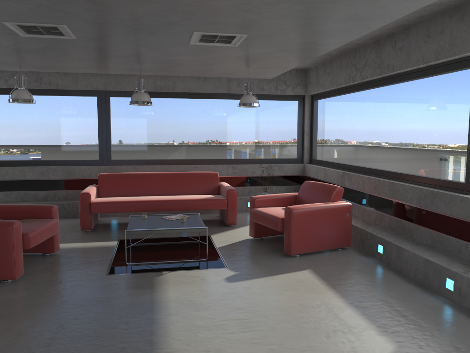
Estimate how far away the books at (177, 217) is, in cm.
581.2
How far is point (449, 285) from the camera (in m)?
4.010
